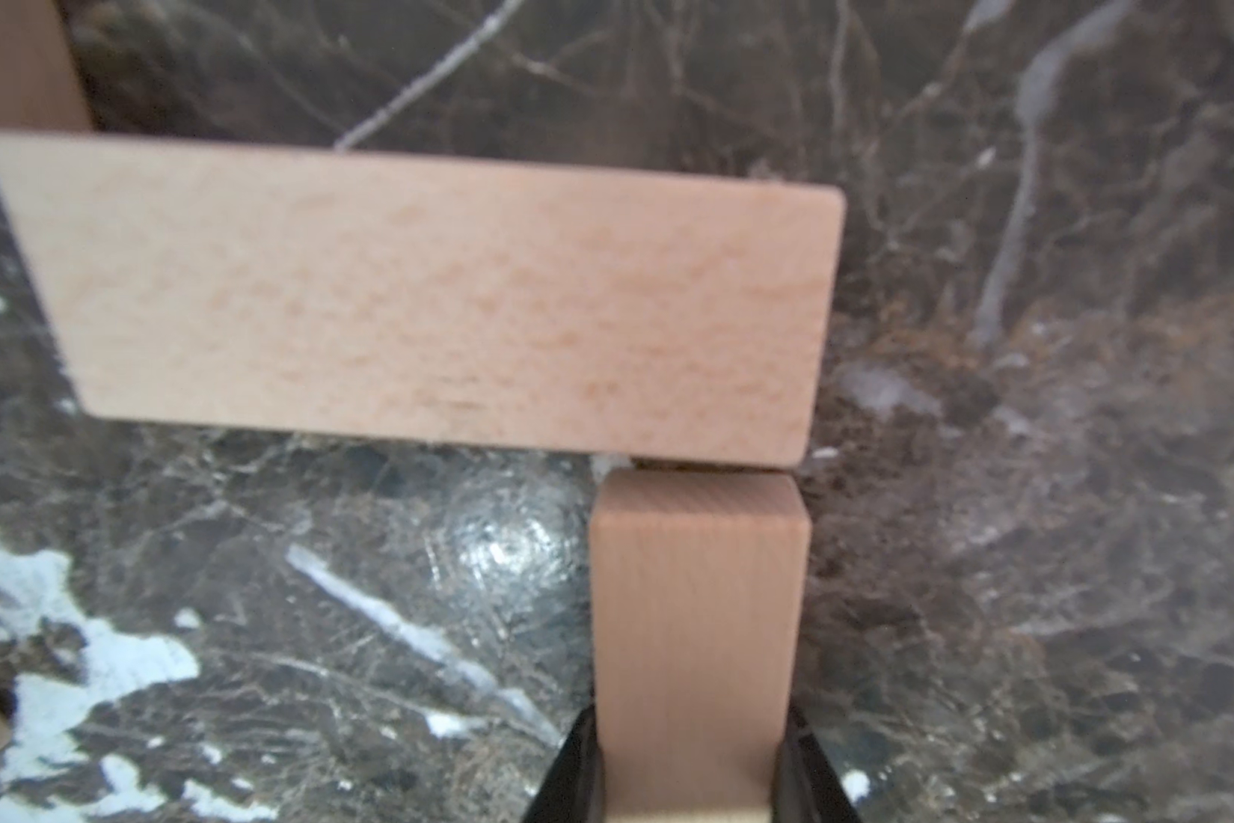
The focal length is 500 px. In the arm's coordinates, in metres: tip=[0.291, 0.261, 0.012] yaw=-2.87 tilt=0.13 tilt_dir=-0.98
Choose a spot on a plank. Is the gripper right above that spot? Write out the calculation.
Plank: pixel (374, 294)
Where the gripper would land: (689, 737)
Gap right in the picture ≈ -0.035 m
Gap up in the picture ≈ 0.076 m
Picture right, in the arm's axes = (cos(yaw), sin(yaw)) = (cos(-2.87), sin(-2.87)) = (-0.963, -0.268)
Picture up, in the arm's axes = (-sin(yaw), cos(yaw)) = (0.268, -0.963)
Move = gap right × picture right + gap up × picture up = -0.035 × (-0.963, -0.268) + 0.076 × (0.268, -0.963) = (0.054, -0.064) m
New position = tip + move = (0.291, 0.261) + (0.054, -0.064) = (0.345, 0.197) m
Length of the move = √(0.054² + (-0.064)²) = 0.084 m
Lined up (within 0.02 m)? 0.084 ≥ 0.02, so no
